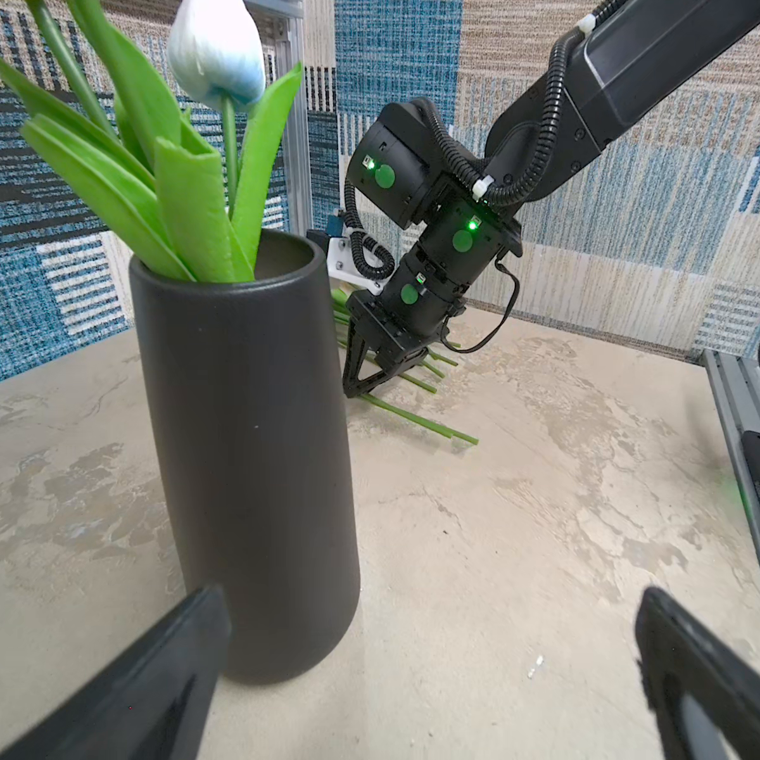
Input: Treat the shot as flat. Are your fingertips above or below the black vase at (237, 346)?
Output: below
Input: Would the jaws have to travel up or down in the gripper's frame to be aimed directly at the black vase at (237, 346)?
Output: up
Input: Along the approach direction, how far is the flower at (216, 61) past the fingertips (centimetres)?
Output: 12.9
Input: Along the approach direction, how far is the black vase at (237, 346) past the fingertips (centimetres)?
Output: 7.4
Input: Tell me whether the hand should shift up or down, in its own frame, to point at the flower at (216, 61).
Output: up
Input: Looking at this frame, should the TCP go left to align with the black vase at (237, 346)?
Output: yes
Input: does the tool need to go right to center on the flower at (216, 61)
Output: no
